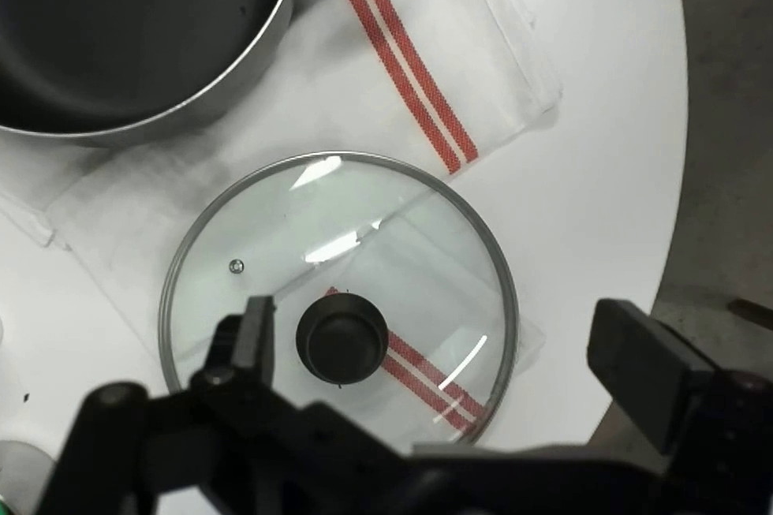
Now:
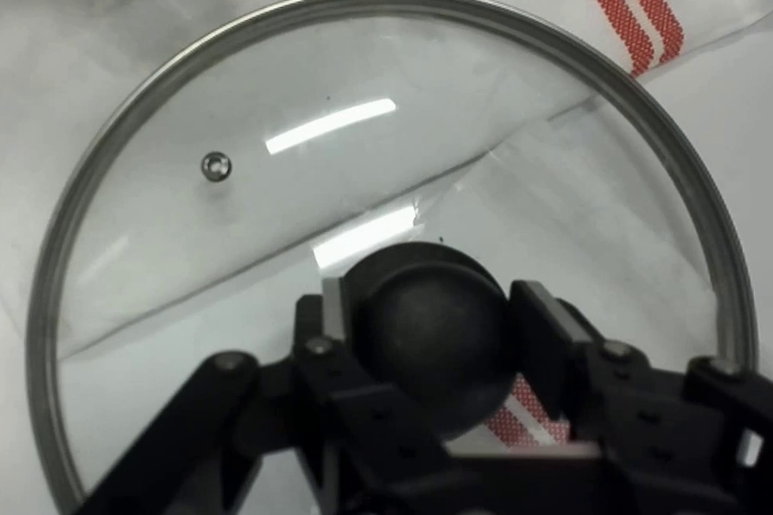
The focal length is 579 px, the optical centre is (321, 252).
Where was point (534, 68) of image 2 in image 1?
[394, 181]
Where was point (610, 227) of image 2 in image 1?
[444, 261]
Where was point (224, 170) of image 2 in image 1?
[240, 267]
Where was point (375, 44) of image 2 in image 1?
[306, 181]
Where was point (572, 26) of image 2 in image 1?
[414, 153]
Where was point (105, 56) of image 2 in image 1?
[167, 210]
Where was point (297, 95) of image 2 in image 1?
[269, 216]
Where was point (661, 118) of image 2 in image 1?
[461, 205]
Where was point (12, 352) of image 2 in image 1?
[149, 364]
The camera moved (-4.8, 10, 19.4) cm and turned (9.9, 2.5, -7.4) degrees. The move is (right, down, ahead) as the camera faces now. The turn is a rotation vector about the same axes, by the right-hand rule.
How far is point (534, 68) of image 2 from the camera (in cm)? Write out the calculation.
Match in image 1: (394, 181)
Lens distortion: small
With the camera's turn undone = (394, 181) rotated by (-9.9, -2.5, 7.4) degrees = (370, 290)
Parallax in y = 290 - 68 = 222 px
Pixels from centre = 290 - 252 = 38 px
Depth = (focal length × move down - pixels from centre × move ahead) / parallax = (579 × 10 - 38 × 19.4) / 222 = (5790 - 737.2) / 222 = 5052.8 / 222 = 22.8 cm
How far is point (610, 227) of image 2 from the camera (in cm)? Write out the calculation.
Match in image 1: (444, 261)
Lens distortion: small
With the camera's turn undone = (444, 261) rotated by (-9.9, -2.5, 7.4) degrees = (411, 376)
Parallax in x = 411 - 610 = -199 px
Pixels from centre = 411 - 321 = 90 px
Depth = (focal length × move right - pixels from centre × move ahead) / parallax = (579 × (-4.8) - 90 × 19.4) / (-199) = (-2779.2 - 1746) / (-199) = -4525.2 / (-199) = 22.7 cm
